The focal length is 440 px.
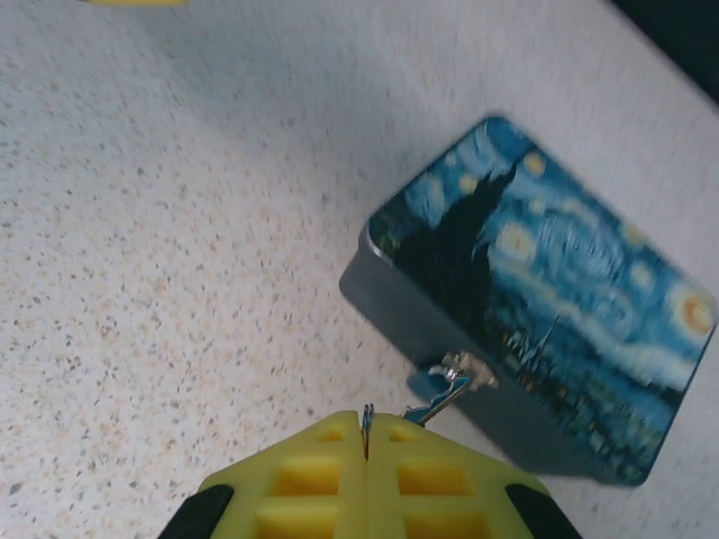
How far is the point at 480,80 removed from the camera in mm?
377

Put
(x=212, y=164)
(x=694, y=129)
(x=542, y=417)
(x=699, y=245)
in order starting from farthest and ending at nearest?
1. (x=694, y=129)
2. (x=699, y=245)
3. (x=212, y=164)
4. (x=542, y=417)

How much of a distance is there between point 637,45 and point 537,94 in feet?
0.573

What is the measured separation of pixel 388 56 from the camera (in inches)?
14.12

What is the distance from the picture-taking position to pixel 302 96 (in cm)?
32.2

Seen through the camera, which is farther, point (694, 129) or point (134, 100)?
point (694, 129)

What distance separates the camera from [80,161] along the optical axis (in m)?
0.261

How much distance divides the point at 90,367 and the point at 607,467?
0.252m

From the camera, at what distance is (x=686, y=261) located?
0.360 meters

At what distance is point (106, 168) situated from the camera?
263 millimetres

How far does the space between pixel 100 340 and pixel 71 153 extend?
11.9 cm

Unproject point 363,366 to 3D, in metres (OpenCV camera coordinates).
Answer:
(0.001, 0.054, 0.258)

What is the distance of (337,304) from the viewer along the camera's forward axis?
26.9cm

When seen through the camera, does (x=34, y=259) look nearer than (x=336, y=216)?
Yes

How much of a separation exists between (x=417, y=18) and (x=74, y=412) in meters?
0.390

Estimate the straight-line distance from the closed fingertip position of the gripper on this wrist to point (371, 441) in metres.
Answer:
0.017

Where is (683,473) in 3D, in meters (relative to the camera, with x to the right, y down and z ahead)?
(0.212, 0.131, 0.286)

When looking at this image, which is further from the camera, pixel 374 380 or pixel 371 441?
pixel 374 380

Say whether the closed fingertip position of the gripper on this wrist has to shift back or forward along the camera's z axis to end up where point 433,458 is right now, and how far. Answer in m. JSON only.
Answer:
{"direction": "back", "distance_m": 0.022}

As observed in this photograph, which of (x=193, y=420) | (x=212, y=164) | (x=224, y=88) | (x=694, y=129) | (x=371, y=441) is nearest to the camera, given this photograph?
(x=371, y=441)

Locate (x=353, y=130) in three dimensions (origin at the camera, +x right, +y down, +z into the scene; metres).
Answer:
(-0.006, -0.105, 0.321)

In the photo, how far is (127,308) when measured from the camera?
0.237 metres

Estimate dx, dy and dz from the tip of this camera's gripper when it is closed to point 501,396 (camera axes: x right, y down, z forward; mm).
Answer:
(66, 25, 118)

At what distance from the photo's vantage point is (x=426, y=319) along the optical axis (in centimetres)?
21.2

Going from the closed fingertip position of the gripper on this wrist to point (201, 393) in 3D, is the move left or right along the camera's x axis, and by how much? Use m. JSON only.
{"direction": "left", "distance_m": 0.085}

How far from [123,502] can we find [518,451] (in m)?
0.203

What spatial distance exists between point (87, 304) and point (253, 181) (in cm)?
12.0
